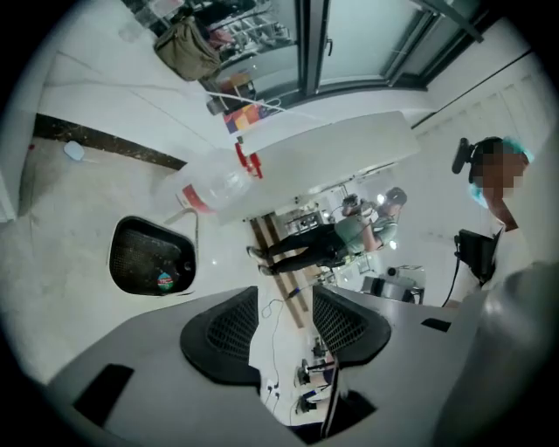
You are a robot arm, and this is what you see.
| farther object (the spot at column 319, row 147 | the spot at column 320, row 237) | The spot at column 320, row 237. |
| distance camera to the spot at column 318, row 254 | 126.1 centimeters. |
| distance from the spot at column 320, row 237 to the spot at column 319, row 147 | 83.9 centimeters. |
| the spot at column 188, row 175 distance to camera | 45.6 centimeters. |
